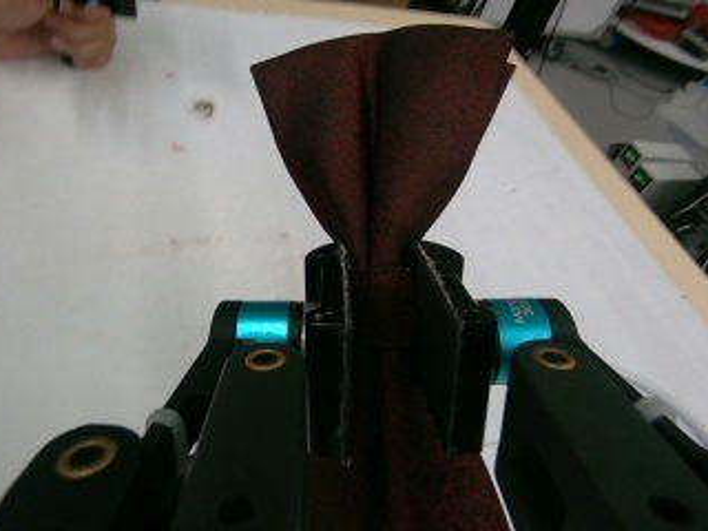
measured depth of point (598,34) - 98.5 inches.
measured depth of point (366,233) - 3.8 inches.
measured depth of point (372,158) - 3.8 inches.
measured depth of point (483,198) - 15.4 inches.
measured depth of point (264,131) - 15.1 inches.
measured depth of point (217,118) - 15.0 inches.
